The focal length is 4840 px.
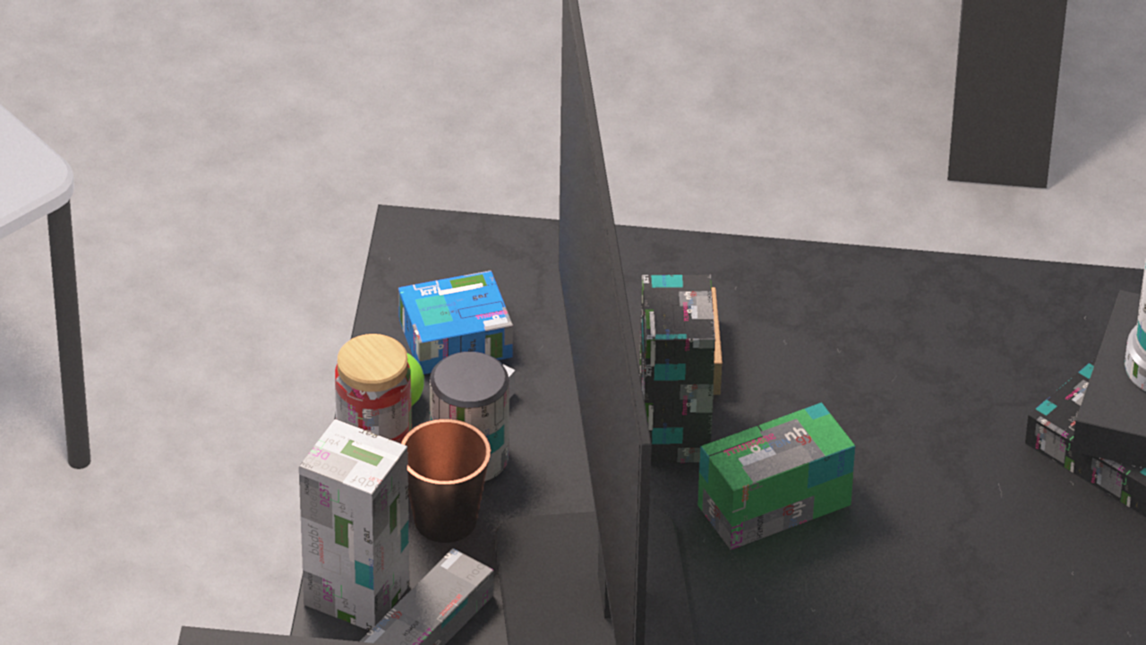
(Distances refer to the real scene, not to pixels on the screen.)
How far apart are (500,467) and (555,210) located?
160.6cm

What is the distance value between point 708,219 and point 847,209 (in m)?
0.179

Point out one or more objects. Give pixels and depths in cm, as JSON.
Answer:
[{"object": "box", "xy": [775, 476], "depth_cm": 448.3}, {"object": "can", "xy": [474, 400], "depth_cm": 450.5}]

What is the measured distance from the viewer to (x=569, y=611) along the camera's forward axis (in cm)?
445.1

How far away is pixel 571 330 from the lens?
4.479 meters

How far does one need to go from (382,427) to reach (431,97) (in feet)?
6.048

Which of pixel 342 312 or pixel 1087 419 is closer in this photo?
pixel 1087 419

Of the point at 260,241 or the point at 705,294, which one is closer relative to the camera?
the point at 705,294

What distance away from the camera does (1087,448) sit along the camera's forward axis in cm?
455.5

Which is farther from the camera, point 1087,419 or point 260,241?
point 260,241

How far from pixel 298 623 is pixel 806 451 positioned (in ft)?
1.632

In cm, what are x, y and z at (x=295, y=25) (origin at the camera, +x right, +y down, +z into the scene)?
(-36.8, -39.3, 641.4)

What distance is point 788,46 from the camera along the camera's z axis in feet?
20.988

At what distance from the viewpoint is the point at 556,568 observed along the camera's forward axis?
14.731 ft

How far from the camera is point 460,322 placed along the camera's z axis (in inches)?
184.03

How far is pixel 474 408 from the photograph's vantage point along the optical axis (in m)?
4.506

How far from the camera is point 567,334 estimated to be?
472.8 centimetres

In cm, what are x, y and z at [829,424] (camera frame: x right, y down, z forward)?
(24.0, 9.5, 453.0)
